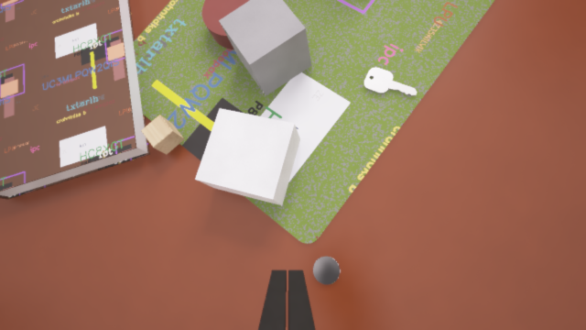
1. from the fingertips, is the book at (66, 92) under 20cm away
no
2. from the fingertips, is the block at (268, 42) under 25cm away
yes
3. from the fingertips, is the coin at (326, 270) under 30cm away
yes
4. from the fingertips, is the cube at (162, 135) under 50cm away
yes
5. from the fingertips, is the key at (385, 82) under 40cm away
yes
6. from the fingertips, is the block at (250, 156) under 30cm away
yes
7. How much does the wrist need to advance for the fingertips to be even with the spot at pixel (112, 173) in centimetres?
18.1
